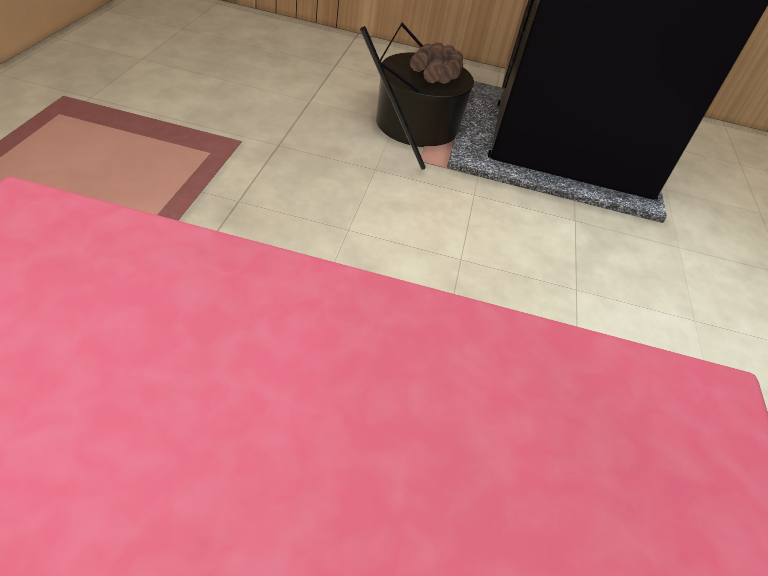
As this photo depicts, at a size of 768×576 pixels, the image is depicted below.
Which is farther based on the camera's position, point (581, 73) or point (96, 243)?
point (581, 73)

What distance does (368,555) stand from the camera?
550 millimetres

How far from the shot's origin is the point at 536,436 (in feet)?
2.199

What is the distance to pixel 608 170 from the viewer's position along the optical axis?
263.6 centimetres

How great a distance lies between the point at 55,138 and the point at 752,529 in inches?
104.10

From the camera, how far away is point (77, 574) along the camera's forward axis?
504 millimetres

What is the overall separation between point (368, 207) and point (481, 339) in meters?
1.710

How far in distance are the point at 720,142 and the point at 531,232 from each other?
1.636 m

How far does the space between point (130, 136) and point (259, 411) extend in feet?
7.316

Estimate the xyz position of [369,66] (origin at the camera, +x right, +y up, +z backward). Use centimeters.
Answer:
(-8.2, 125.4, -334.6)

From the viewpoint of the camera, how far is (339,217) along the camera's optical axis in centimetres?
234.2

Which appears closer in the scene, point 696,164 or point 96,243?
point 96,243

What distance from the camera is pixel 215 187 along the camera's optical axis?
2363 millimetres

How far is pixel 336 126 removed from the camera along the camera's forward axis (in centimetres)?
283.1

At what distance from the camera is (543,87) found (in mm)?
2455

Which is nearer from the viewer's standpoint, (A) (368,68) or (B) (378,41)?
(A) (368,68)

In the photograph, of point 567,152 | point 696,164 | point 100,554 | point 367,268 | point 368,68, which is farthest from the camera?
point 368,68

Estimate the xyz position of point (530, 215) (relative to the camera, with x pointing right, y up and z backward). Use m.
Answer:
(0.630, 0.312, -2.542)

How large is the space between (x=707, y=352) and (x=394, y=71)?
69.59 inches

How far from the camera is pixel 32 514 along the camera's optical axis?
0.533 meters

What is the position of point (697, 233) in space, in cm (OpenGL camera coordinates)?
(139.5, 24.2, -262.9)

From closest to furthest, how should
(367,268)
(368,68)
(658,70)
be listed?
1. (367,268)
2. (658,70)
3. (368,68)

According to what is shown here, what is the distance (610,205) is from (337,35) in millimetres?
1978
